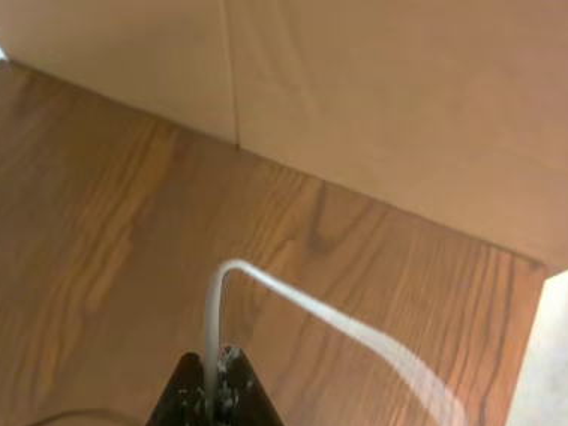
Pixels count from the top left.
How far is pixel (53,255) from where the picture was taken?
57.7 cm

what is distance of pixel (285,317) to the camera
56.4 cm

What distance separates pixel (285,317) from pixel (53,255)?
29.9 cm

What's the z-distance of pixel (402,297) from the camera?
58.2 cm

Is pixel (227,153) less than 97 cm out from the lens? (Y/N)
Y

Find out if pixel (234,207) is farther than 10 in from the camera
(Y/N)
Y

